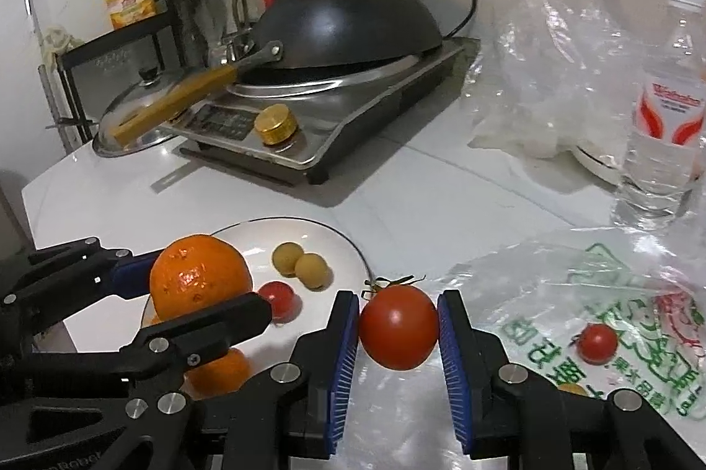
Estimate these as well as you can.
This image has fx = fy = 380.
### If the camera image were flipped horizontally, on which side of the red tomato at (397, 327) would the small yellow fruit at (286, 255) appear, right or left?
Right.

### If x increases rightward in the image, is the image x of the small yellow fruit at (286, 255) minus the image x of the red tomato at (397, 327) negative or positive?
Negative.

